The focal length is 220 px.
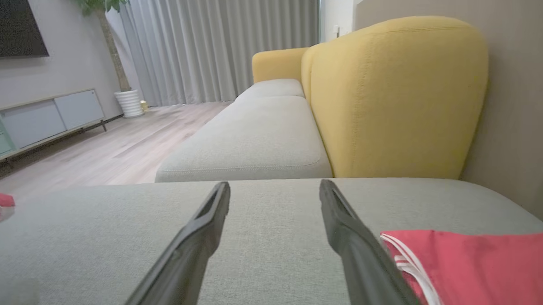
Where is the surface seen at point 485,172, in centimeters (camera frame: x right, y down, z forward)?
(50.1, 4.5, 50.1)

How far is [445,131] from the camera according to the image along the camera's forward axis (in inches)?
20.00

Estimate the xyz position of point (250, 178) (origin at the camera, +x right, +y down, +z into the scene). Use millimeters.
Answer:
(-63, 76, 645)

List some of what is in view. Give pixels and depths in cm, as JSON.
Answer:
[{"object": "yellow backrest", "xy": [389, 98], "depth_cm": 49.5}, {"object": "white planter", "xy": [129, 102], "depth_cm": 323.3}, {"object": "pale wood floor", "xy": [118, 147], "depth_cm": 204.7}]

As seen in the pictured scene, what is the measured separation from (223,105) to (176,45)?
4.028ft

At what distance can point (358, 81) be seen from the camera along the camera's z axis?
0.52m

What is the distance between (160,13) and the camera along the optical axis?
3.47 meters

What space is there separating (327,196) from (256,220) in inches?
10.72

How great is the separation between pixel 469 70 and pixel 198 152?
2.390 feet

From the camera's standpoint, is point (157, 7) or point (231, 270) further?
point (157, 7)

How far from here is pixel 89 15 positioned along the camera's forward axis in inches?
113.69

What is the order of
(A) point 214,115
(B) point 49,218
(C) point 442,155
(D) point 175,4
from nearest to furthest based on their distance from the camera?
(B) point 49,218
(C) point 442,155
(A) point 214,115
(D) point 175,4

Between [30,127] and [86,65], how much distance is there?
1.32 meters

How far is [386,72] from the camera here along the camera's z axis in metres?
0.48

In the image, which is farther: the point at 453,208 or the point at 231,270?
the point at 453,208

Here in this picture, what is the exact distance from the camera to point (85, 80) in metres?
2.80

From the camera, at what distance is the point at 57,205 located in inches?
18.62

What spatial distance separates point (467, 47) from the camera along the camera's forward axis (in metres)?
0.45
